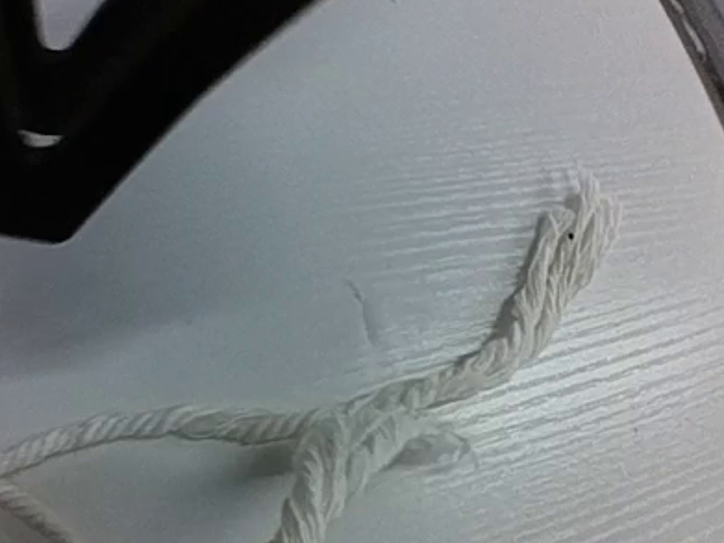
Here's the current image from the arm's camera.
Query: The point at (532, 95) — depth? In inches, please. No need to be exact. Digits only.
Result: 8
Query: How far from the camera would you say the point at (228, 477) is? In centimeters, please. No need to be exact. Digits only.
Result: 16
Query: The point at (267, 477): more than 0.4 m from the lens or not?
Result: no
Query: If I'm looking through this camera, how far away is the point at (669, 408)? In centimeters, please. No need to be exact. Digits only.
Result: 17
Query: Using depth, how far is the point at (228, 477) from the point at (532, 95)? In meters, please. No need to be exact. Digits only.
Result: 0.15
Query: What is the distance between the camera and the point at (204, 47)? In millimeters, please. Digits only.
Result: 68
